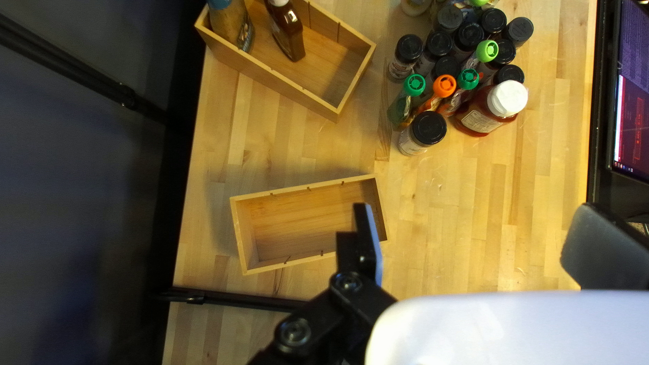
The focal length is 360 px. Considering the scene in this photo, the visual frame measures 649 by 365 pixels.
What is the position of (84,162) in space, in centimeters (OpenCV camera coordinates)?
(-42.0, -4.9, 62.7)

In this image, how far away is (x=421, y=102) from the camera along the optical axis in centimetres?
57.4

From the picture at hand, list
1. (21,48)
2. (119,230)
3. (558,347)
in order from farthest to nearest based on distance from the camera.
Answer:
(119,230) → (21,48) → (558,347)

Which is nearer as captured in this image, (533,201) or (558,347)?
(558,347)

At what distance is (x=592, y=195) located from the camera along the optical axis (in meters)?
0.679

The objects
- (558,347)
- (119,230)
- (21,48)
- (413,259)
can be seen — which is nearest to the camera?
(558,347)

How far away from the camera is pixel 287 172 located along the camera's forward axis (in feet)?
2.249

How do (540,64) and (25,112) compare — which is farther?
(540,64)

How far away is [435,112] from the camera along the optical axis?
56.5 centimetres

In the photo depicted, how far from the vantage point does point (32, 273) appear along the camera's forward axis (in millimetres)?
537

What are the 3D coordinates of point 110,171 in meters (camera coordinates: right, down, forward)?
(-0.414, -0.037, 0.694)

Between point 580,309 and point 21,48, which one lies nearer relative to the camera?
point 580,309

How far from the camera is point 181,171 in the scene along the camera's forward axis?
93.1 centimetres

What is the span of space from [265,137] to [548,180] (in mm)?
549

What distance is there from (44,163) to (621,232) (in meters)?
0.678

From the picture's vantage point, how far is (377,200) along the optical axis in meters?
0.644

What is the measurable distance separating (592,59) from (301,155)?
60.1 centimetres

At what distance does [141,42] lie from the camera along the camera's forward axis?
0.763 metres

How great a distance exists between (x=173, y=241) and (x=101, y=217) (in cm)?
27.4

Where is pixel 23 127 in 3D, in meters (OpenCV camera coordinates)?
(-0.425, -0.089, 0.507)

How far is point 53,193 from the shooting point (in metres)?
0.565

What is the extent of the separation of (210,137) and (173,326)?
1.197ft

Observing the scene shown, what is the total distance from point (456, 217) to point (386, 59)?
335mm
